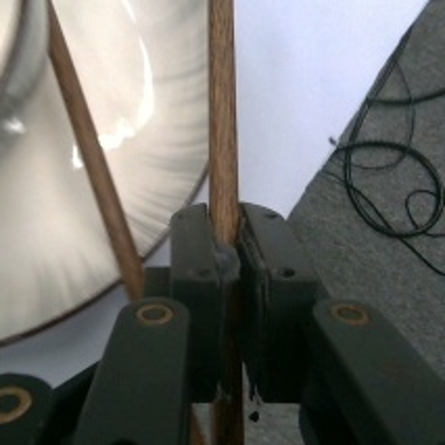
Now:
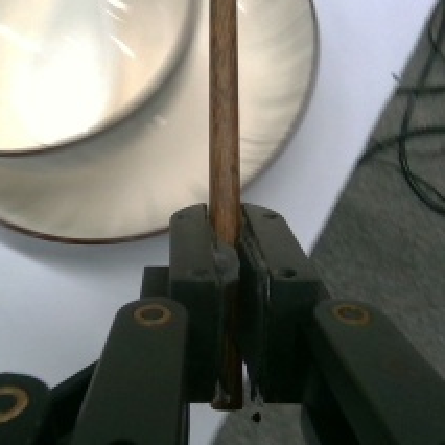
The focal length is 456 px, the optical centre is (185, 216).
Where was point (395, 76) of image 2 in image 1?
[329, 135]
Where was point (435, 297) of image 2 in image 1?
hidden
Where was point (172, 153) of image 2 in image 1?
[20, 211]
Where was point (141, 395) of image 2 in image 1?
on the gripper
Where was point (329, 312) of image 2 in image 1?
on the gripper
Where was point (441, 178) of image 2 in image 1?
[381, 194]
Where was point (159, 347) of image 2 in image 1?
on the gripper
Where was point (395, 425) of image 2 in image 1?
on the gripper
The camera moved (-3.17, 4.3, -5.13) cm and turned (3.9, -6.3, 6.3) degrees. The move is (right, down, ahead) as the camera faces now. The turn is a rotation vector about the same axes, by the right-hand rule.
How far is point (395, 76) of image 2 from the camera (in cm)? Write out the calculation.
Same point in image 1: (329, 135)
Lens distortion: small
Corrected for the turn = (329, 135) rotated by (-3.9, 6.3, -6.3) degrees = (376, 146)
Parallax in y = 146 - 76 = 70 px
Pixels from centre = 146 - 216 = -70 px
Depth = (focal length · move down - pixels from centre · move ahead) / parallax = (456 · 4.3 - (-70) · (-5.13)) / 70 = (1960.8 - 359.1) / 70 = 1601.7 / 70 = 22.9 cm
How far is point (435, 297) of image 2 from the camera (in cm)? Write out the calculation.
Same point in image 1: hidden, so can't triangulate
Depth ≈ 82.4 cm
